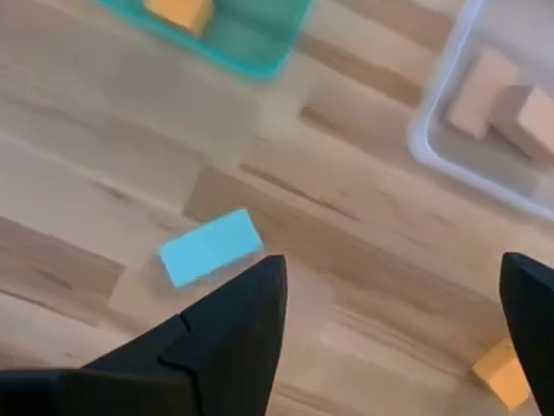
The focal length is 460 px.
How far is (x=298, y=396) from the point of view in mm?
330

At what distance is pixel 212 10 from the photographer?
1.050ft

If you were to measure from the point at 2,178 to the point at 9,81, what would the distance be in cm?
6.3

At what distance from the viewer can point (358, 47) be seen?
32.6 cm

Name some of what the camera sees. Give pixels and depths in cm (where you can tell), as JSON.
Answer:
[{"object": "teal block", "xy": [211, 245], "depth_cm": 31.3}, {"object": "orange block", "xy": [503, 372], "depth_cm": 29.9}, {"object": "clear tray", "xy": [546, 64]}]

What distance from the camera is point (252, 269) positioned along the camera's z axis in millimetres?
98

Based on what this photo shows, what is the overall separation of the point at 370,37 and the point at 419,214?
13.4 centimetres

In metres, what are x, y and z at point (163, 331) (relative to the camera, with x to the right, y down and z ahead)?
(-0.016, 0.018, 0.073)

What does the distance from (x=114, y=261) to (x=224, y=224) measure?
77 millimetres

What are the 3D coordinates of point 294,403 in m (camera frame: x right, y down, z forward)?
(0.013, 0.137, 0.330)

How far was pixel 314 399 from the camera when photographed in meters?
0.330

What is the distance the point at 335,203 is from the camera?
0.328m

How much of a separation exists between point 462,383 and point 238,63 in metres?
0.284

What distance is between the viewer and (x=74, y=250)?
328 mm

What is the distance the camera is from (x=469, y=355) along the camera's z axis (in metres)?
0.330
